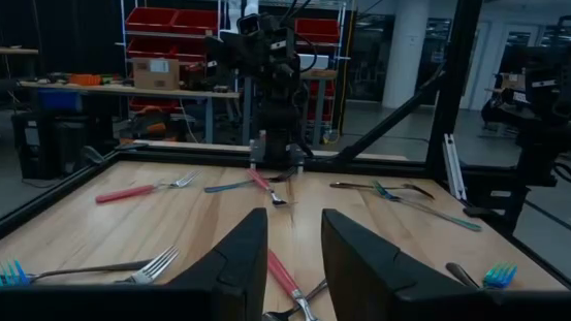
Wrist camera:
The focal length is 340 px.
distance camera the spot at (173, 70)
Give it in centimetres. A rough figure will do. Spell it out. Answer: Two hundred seventy-one centimetres.
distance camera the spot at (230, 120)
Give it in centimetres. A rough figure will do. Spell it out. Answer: Three hundred fifty-one centimetres.
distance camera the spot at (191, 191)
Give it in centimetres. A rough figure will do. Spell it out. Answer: Sixty-one centimetres.
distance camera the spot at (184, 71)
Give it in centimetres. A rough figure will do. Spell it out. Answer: Two hundred ninety centimetres.
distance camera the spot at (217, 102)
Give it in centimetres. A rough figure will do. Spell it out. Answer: Three hundred forty-two centimetres.
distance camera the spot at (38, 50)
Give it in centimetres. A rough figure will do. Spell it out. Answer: Three hundred sixty centimetres.
